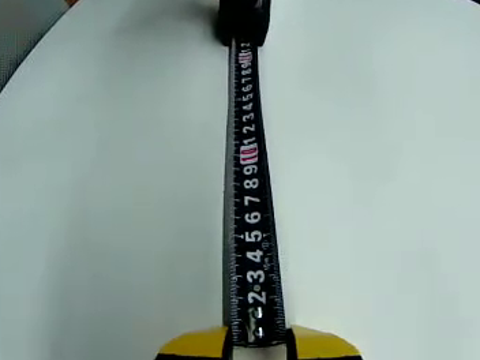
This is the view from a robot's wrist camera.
Exceeds 2 inches in width: the black tape measure?
Nope.
Along the viewing direction, how far away is the black tape measure? Roughly is fine.
Approx. 5 inches.
